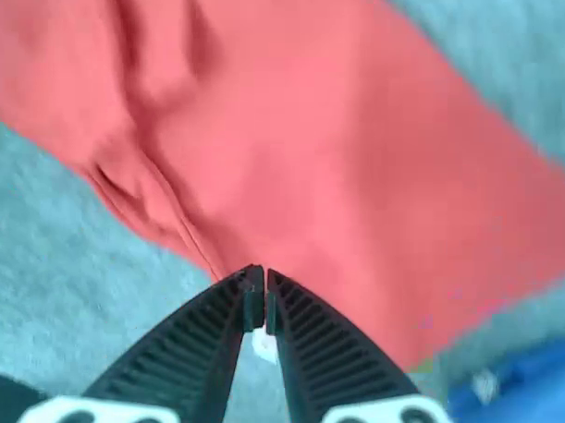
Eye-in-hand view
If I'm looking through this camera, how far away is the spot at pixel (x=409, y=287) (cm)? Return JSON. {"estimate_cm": 22.2}
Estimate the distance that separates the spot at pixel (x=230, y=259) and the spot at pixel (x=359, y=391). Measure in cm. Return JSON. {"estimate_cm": 13.9}
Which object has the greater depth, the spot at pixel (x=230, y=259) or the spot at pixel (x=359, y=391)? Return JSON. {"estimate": "spot at pixel (x=230, y=259)"}
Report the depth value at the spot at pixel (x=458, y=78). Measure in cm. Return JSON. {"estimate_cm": 17.1}
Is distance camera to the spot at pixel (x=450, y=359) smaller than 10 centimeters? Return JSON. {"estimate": false}
